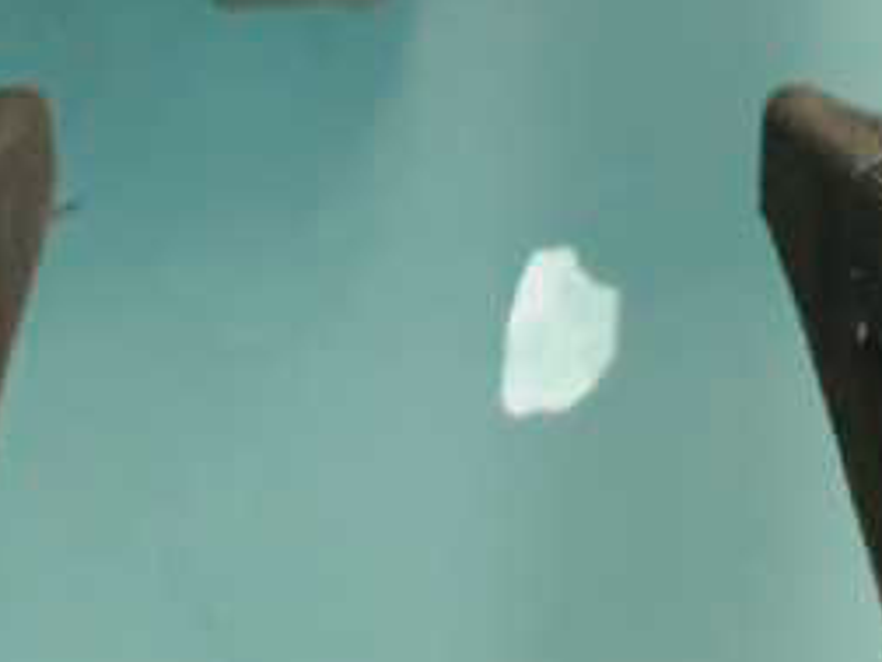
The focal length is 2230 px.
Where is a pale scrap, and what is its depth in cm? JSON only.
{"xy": [558, 334], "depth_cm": 23.9}
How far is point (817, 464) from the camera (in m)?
0.237
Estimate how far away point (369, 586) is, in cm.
23.4
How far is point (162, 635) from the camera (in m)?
0.233
